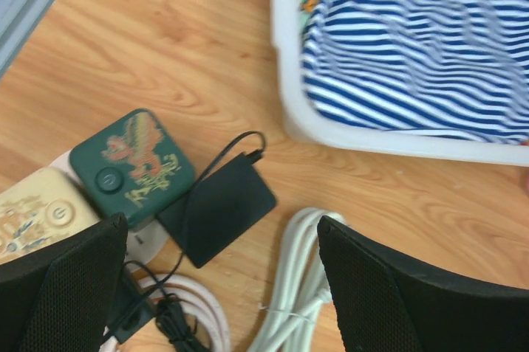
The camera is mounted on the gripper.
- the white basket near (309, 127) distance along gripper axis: 61 mm.
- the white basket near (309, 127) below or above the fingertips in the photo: Above.
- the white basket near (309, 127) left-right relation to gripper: Right.
